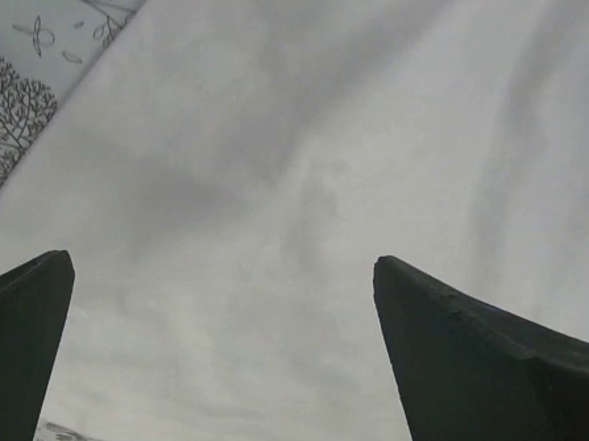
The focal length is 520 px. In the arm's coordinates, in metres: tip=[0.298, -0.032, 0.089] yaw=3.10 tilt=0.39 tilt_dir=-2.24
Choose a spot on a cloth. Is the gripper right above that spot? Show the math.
Cloth: pixel (369, 71)
Where the gripper would land: (181, 155)
Gap right in the picture ≈ 0.076 m
Gap up in the picture ≈ 0.031 m
Picture right, in the arm's axes = (cos(yaw), sin(yaw)) = (cos(3.10), sin(3.10)) = (-0.999, 0.042)
Picture up, in the arm's axes = (-sin(yaw), cos(yaw)) = (-0.042, -0.999)
Move = gap right × picture right + gap up × picture up = 0.076 × (-0.999, 0.042) + 0.031 × (-0.042, -0.999) = (-0.077, -0.028) m
Goal = tip + move = (0.298, -0.032) + (-0.077, -0.028) = (0.221, -0.060) m
Distance to move = √((-0.077)² + (-0.028)²) = 0.082 m
Lined up (within 0.02 m)? 0.082 ≥ 0.02, so no
